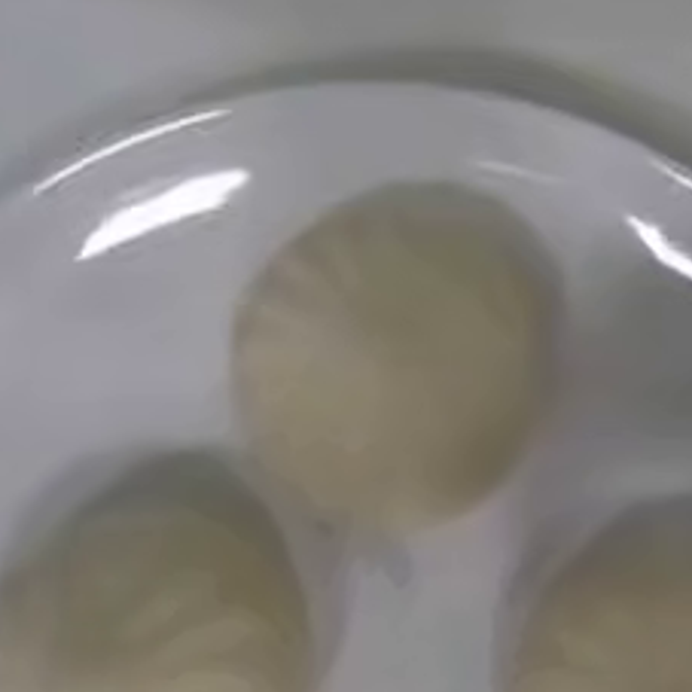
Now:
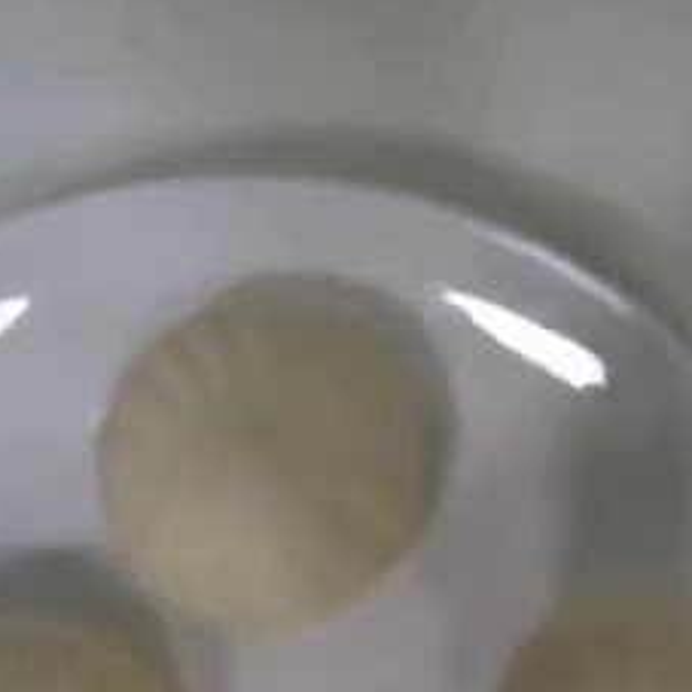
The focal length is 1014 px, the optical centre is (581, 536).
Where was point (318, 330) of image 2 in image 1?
[441, 236]
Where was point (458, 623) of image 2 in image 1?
[566, 531]
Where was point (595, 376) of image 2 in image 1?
out of view
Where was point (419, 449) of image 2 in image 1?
[535, 355]
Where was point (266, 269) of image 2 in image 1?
[388, 178]
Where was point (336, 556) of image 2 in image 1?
[457, 456]
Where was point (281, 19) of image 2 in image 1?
out of view
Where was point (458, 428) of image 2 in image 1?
[570, 338]
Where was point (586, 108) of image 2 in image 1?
out of view
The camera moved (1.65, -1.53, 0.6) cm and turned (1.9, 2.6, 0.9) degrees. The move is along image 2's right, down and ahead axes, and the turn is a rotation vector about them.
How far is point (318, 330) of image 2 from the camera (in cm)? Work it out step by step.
Match in image 1: (441, 236)
Lens distortion: small
Corrected for the turn = (441, 236) rotated by (-1.9, -2.6, -0.9) degrees = (391, 273)
Parallax in x = 391 - 318 = 73 px
Pixels from centre = 391 - 581 = -190 px
Depth = (focal length * move right - pixels from centre * move ahead) / parallax = (1014 * 1.65 - (-190) * 0.6) / 73 = (1673.1 - (-114)) / 73 = 1787.1 / 73 = 24.5 cm
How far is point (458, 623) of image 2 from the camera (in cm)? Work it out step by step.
Match in image 1: (566, 531)
Lens distortion: small
Corrected for the turn = (566, 531) rotated by (-1.9, -2.6, -0.9) degrees = (520, 565)
Parallax in x = 520 - 458 = 62 px
Pixels from centre = 520 - 581 = -61 px
Depth = (focal length * move right - pixels from centre * move ahead) / parallax = (1014 * 1.65 - (-61) * 0.6) / 62 = (1673.1 - (-36.6)) / 62 = 1709.7 / 62 = 27.6 cm
